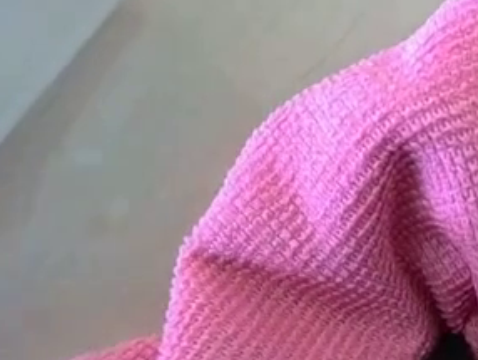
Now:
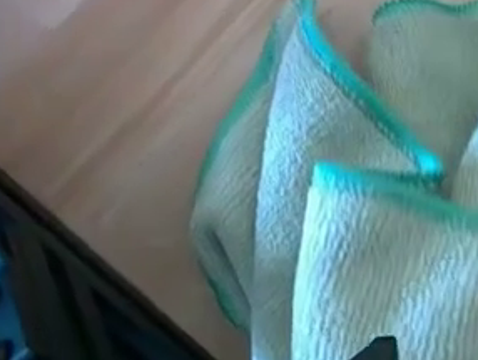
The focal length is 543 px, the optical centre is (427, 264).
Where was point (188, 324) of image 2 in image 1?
out of view
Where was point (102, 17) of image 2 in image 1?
out of view
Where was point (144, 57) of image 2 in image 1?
out of view
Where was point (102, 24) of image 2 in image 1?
out of view
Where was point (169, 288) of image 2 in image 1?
out of view
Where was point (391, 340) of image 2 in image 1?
on the gripper
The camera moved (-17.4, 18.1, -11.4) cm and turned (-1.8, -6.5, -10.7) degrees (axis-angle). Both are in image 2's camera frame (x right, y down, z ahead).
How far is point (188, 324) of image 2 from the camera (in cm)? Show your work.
Same point in image 1: out of view, so can't triangulate
Depth ≈ 21.9 cm
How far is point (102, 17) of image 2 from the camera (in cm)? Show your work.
Same point in image 1: out of view, so can't triangulate
Depth ≈ 19.2 cm
